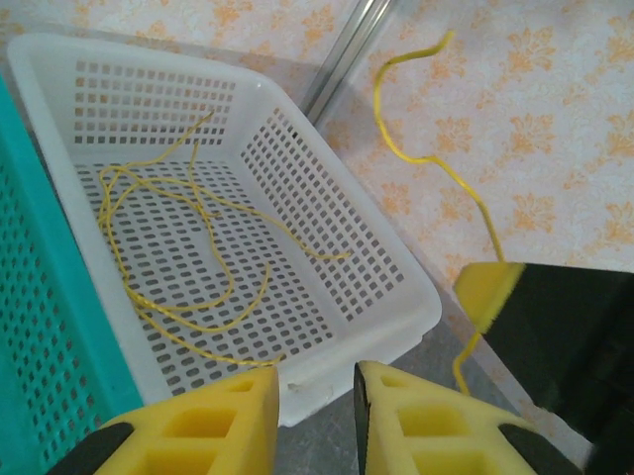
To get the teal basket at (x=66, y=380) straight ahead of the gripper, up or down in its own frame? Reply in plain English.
Go down.

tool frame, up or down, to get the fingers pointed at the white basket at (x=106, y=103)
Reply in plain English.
Shift up.

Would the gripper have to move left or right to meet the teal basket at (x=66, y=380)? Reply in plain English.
left

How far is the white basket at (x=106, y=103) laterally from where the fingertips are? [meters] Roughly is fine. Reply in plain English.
0.20 metres left, more or less.

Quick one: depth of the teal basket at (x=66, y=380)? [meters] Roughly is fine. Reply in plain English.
Around 0.20 metres.

